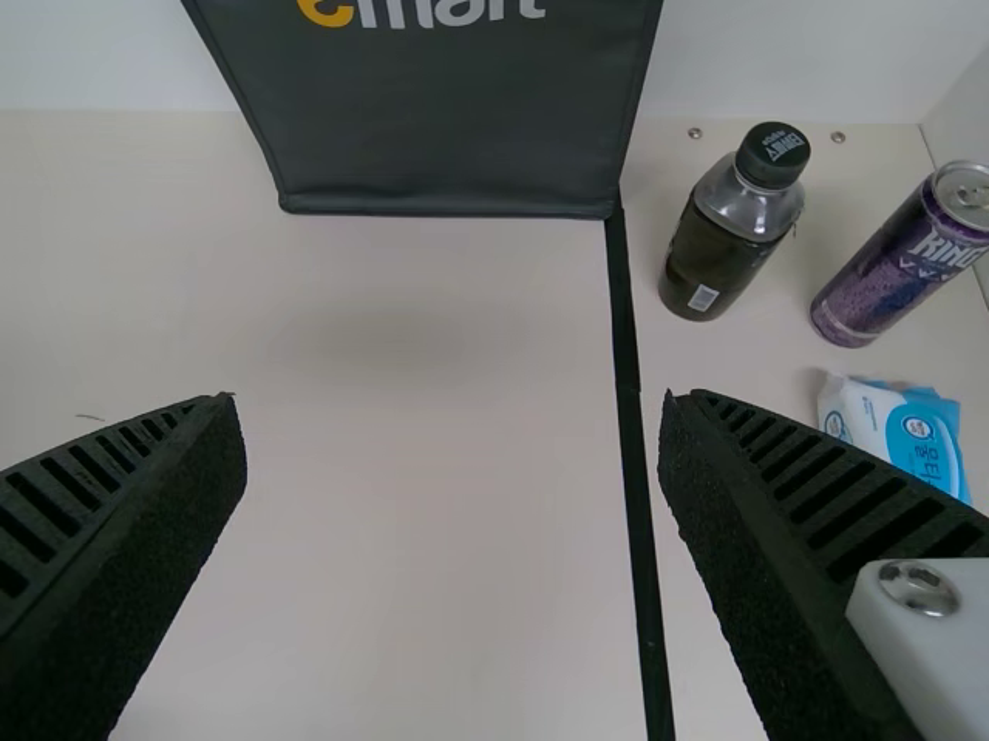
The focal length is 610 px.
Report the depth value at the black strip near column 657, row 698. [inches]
15.1

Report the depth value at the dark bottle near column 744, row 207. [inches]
15.3

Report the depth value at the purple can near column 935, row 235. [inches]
14.6

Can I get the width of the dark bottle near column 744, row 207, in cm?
6.6

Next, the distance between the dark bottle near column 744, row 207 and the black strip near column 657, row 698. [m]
0.320

